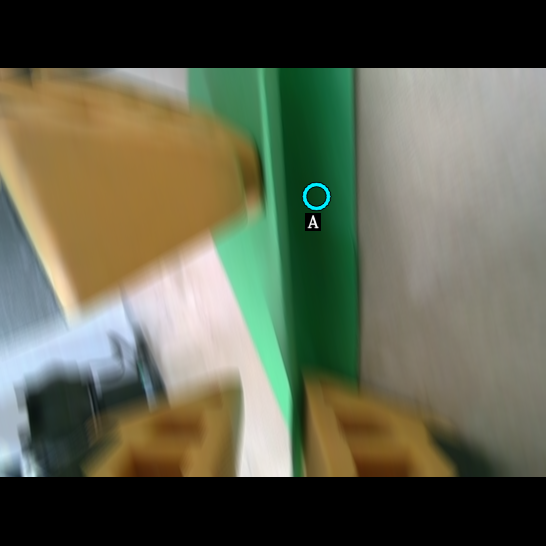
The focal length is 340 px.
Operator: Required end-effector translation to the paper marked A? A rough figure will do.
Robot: Right by 1 centimeter, then up by 5 centimeters, then forward by 1 centimeter.
